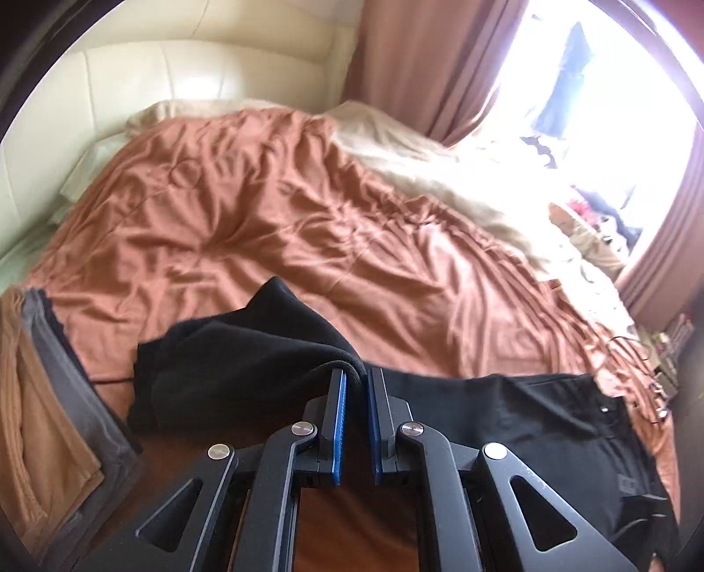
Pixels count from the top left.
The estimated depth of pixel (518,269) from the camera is 55.6 centimeters.
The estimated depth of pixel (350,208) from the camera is 53.7 centimeters.
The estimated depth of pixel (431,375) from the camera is 32.4 centimeters.
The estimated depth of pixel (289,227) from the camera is 40.8 centimeters.
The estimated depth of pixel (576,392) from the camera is 33.2 centimeters.
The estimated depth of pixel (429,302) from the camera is 38.8 centimeters.
